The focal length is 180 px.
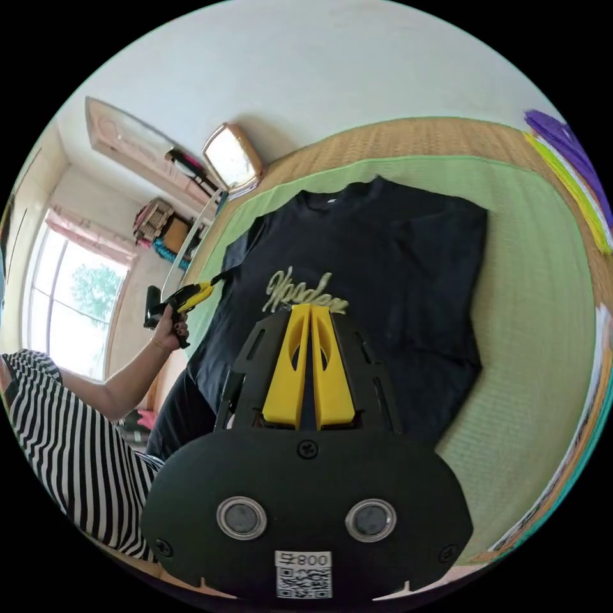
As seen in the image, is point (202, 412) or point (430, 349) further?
point (202, 412)

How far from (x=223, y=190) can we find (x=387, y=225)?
3.681ft

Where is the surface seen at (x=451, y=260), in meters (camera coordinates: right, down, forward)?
(0.191, -0.067, 0.188)

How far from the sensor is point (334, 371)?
7.5 cm

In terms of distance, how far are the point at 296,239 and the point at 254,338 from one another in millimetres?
345

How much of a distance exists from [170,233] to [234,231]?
6.119 feet

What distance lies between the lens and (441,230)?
204 mm

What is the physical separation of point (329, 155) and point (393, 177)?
0.969 feet

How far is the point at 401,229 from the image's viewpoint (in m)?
0.246

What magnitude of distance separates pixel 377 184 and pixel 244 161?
0.728 m

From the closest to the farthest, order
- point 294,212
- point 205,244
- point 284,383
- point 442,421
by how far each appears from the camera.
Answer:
point 284,383
point 442,421
point 294,212
point 205,244

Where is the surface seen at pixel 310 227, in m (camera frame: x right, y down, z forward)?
(0.005, -0.184, 0.371)

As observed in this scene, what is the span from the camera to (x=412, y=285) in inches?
8.45

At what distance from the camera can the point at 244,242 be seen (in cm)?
54.0

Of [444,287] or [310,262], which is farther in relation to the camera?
[310,262]

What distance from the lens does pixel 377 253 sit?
260 millimetres

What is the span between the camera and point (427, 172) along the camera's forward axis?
0.244m

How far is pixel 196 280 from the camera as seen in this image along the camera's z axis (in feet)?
2.403

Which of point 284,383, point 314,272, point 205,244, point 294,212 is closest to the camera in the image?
point 284,383

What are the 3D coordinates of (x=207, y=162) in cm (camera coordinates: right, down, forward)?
(-58.8, -86.3, 72.6)

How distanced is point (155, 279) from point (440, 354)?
10.739ft

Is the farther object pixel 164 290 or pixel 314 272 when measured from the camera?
pixel 164 290

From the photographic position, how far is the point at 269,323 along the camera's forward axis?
9.8 centimetres
